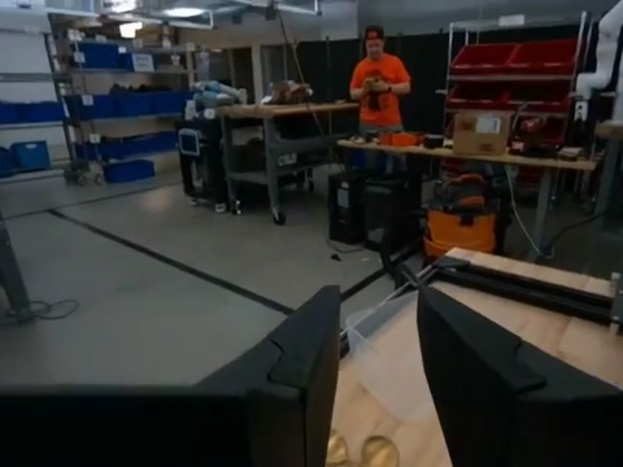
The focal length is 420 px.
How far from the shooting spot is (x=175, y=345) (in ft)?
6.805

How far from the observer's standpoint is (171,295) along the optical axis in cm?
257.7

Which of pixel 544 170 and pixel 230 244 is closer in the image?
pixel 544 170

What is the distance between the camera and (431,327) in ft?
0.301

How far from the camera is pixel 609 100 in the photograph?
2.113m

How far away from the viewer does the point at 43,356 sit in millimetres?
2036

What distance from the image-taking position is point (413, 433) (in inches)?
17.81

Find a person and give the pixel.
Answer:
(374, 83)

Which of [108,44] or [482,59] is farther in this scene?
[108,44]

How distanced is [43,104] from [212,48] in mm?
2038

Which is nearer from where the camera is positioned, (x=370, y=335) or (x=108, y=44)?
(x=370, y=335)

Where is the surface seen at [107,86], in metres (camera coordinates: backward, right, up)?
(-5.339, -2.480, 1.796)

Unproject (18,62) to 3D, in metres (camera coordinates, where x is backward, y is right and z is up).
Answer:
(-4.775, -3.128, 1.832)

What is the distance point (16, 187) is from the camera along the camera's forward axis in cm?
516.0

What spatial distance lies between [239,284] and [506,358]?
267.2 cm

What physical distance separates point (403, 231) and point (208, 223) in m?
1.782

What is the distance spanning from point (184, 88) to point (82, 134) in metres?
1.393

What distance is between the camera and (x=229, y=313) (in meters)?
2.347
